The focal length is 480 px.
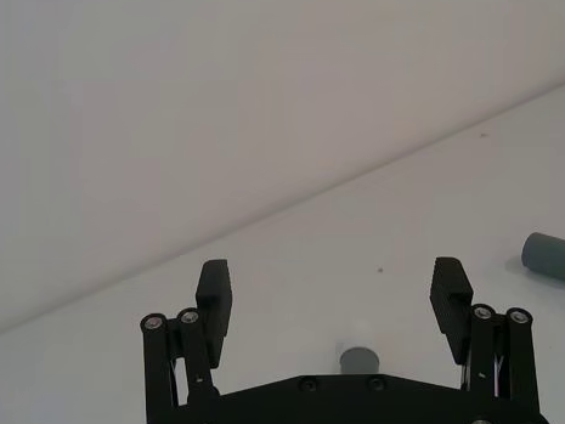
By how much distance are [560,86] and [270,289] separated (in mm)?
569

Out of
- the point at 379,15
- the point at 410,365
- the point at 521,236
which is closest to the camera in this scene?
the point at 410,365

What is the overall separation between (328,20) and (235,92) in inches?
4.94

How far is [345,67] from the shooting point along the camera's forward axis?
52.1cm

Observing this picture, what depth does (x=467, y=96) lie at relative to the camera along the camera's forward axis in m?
0.64

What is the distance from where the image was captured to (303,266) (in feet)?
1.51

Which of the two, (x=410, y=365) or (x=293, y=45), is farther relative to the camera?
(x=293, y=45)

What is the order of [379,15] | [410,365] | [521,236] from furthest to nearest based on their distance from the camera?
[379,15] > [521,236] > [410,365]

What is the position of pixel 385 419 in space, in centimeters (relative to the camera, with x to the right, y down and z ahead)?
(2.4, 4.8, 10.8)

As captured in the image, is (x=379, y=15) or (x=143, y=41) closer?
(x=143, y=41)

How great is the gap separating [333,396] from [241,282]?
0.34m

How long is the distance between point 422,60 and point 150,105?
1.095ft

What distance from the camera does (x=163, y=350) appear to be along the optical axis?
0.14 meters

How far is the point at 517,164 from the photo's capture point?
52.9 centimetres

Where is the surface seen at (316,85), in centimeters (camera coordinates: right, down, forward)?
(3.7, -13.5, 51.1)

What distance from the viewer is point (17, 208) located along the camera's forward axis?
40.3cm

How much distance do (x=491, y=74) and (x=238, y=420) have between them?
2.153 feet

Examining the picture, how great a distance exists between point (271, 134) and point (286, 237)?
10.9 centimetres

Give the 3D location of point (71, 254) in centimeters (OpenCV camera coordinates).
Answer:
(-18.9, 3.8, 44.0)

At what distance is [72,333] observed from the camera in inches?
16.99

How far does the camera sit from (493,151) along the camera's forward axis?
0.57 metres

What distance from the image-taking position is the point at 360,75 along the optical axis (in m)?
0.54

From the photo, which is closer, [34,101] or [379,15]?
[34,101]
